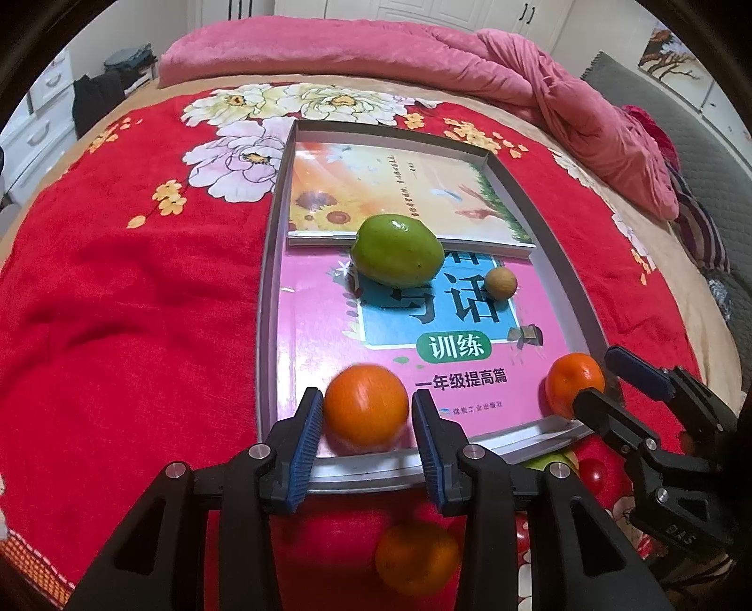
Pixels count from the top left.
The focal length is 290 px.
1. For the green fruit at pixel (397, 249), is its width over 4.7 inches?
no
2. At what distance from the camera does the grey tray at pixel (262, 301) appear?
Its depth is about 5.1 inches.
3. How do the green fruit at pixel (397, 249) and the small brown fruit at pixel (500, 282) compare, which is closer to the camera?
the green fruit
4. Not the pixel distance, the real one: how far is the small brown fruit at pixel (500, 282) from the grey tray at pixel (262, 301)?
It comes to 5.8 inches.
